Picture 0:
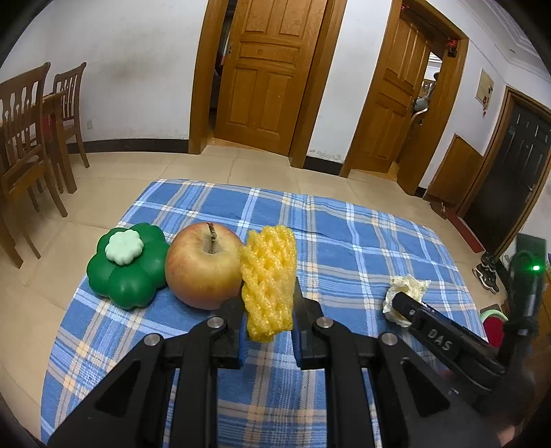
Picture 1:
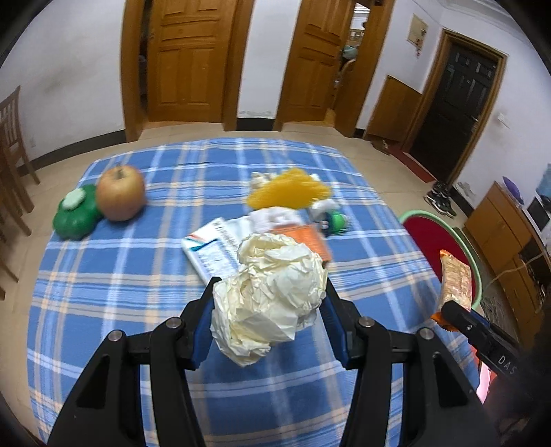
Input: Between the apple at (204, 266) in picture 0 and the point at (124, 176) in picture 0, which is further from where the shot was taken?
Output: the point at (124, 176) in picture 0
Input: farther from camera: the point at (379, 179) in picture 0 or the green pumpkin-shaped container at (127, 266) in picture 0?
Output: the point at (379, 179) in picture 0
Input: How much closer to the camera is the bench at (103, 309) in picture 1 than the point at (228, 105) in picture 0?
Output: 5.3 ft
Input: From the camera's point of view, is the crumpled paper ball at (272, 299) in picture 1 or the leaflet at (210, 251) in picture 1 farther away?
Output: the leaflet
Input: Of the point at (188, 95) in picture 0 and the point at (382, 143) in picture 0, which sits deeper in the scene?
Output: the point at (382, 143) in picture 0
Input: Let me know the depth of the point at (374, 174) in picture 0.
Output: about 7.0 ft
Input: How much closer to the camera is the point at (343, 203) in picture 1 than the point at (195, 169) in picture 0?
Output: 3.7 ft
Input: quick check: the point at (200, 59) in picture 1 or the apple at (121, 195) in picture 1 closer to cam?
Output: the apple at (121, 195) in picture 1
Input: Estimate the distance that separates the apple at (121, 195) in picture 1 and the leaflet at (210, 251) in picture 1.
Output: about 0.4 ft
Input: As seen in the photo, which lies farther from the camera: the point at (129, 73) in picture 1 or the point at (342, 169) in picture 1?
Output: the point at (129, 73) in picture 1
